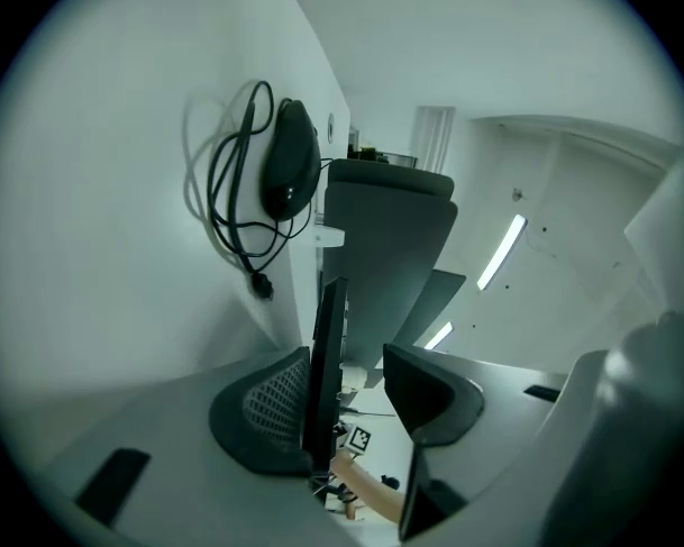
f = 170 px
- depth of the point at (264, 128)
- About 9 cm
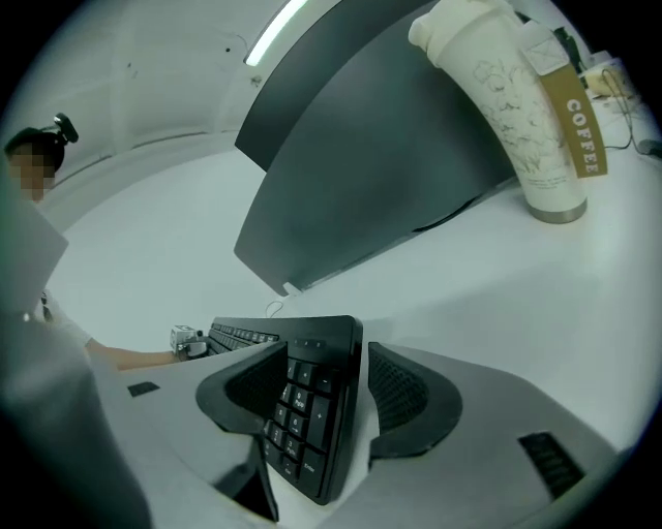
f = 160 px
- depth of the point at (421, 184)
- About 18 cm
